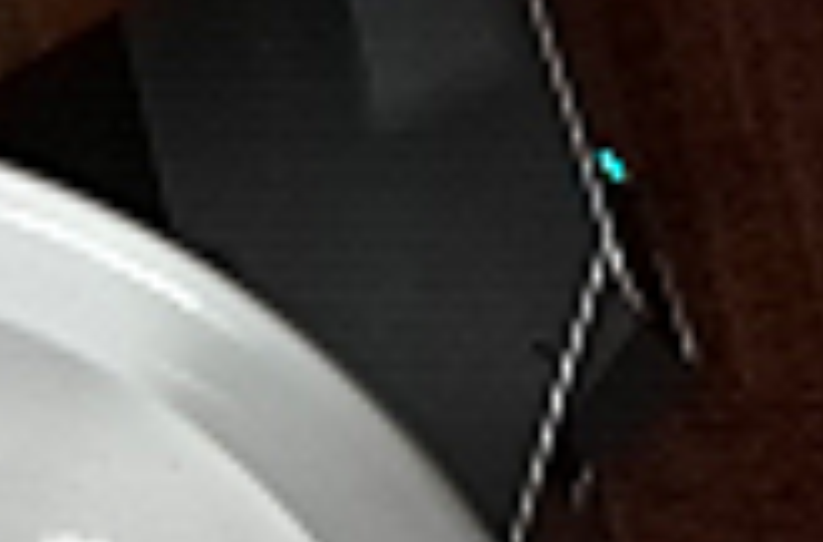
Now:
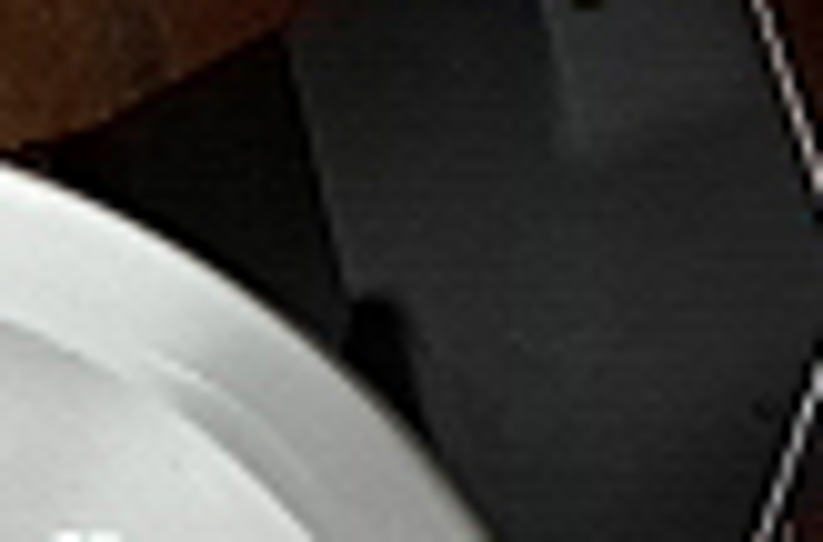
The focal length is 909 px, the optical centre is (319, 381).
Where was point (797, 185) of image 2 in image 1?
[558, 141]
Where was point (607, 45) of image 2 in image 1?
[400, 22]
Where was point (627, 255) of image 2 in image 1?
[420, 213]
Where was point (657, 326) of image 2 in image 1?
[446, 276]
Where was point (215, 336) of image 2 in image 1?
moved
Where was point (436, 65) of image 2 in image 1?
[254, 40]
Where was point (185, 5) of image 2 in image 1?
out of view
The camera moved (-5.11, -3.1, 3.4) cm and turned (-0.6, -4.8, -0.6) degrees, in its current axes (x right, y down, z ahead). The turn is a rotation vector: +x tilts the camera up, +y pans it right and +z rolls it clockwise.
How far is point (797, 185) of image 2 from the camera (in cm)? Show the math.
In image 1: (558, 141)
Lens distortion: small
Without the rotation = (558, 141) rotated by (0.6, 4.8, 0.6) degrees = (645, 127)
Shift in x = 645 − 797 = -152 px
Pixels from centre = 645 − 319 = 326 px
Depth = (focal length × move right − pixels from centre × move ahead) ÷ shift = (909 × (-5.11) − 326 × 3.4) ÷ (-152) = (-4644.99 − 1108.4) ÷ (-152) = -5753.39 ÷ (-152) = 37.9 cm
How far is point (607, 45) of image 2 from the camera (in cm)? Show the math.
In image 1: (400, 22)
Lens distortion: small
Without the rotation = (400, 22) rotated by (0.6, 4.8, 0.6) degrees = (482, 8)
Shift in x = 482 − 607 = -125 px
Pixels from centre = 482 − 319 = 163 px
Depth = (focal length × move right − pixels from centre × move ahead) ÷ shift = (909 × (-5.11) − 163 × 3.4) ÷ (-125) = (-4644.99 − 554.2) ÷ (-125) = -5199.19 ÷ (-125) = 41.6 cm
